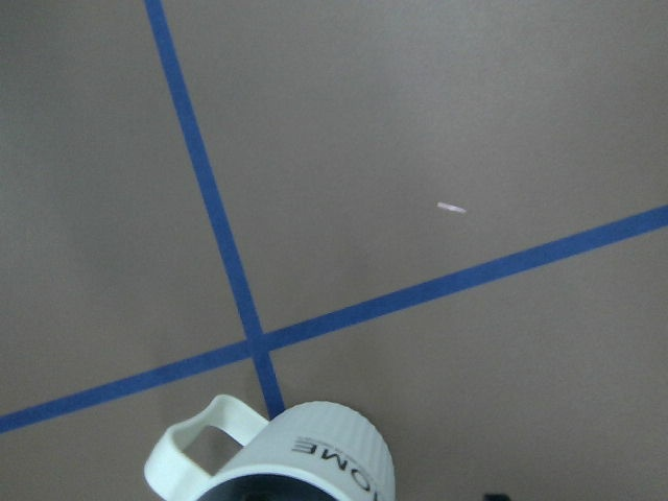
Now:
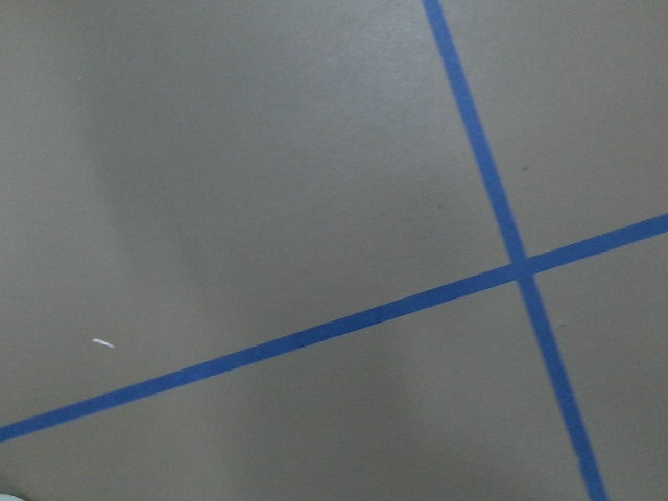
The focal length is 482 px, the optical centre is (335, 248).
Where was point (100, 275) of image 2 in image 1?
[435, 125]
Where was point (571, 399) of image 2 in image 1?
out of view
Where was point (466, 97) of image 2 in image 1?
out of view
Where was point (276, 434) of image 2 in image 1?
out of view
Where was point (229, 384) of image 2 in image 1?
[621, 257]
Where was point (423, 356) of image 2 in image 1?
out of view
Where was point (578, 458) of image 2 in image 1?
out of view
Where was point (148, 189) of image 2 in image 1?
[499, 15]
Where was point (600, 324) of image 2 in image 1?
out of view
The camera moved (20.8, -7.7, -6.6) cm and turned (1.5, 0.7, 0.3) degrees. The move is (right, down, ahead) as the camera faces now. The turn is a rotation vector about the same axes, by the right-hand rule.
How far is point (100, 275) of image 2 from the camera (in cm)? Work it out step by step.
Match in image 1: (435, 125)
Lens distortion: small
Corrected for the turn = (435, 125) rotated by (-1.5, -0.7, -0.3) degrees = (428, 138)
Shift in x = 428 - 100 = 328 px
Pixels from centre = 428 - 335 = 93 px
Depth = (focal length * move right - pixels from centre * move ahead) / shift = (482 * 20.8 - 93 * (-6.6)) / 328 = (10025.6 - (-613.8)) / 328 = 10639.4 / 328 = 32.4 cm
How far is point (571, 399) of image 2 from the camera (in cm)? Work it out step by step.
Match in image 1: out of view, so can't triangulate
Depth by eye ≈ 28.0 cm
